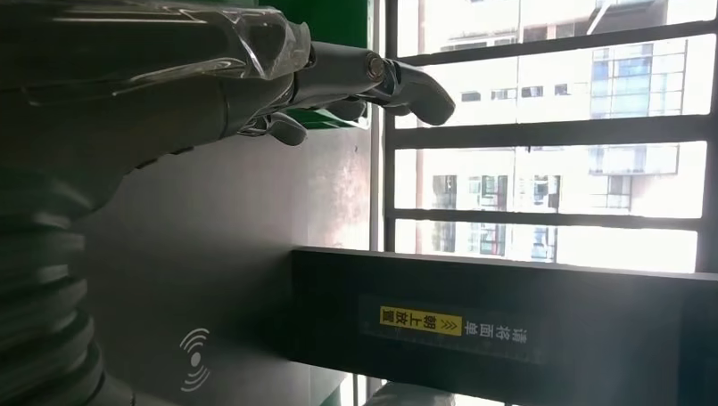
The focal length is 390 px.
**Ranking the point at (572, 398) and the point at (135, 320) by distance from the camera, which comes out farther?**
point at (572, 398)

**Less than 20 cm between the lens and the point at (245, 244)? (yes/no)**
No.

**Give the depth of the point at (330, 327) relative to the camera. Give it in cm. Leave out the unit.**
46.5

**dist the point at (245, 244) to the point at (135, 320)? Give it in cm. Leave out the unit.**
14.2

**Find the distance between the point at (222, 256) and the camera. Give it in cm. Leave out the unit.**
36.2

**Tell me the distance from the viewpoint to the point at (191, 362). Give it in cm. Leave out the unit.**
32.7

